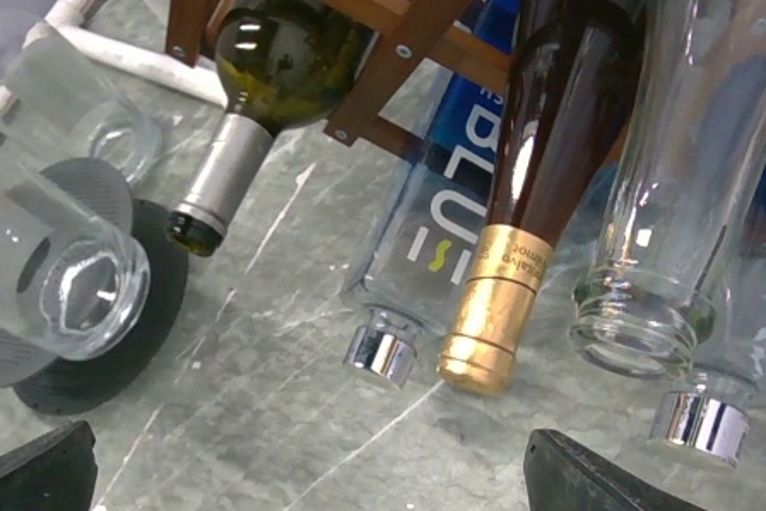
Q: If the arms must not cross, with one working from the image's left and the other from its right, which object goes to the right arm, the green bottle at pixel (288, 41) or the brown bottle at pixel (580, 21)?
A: the brown bottle
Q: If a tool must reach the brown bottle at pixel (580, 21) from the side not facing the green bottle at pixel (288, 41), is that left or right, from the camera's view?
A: right
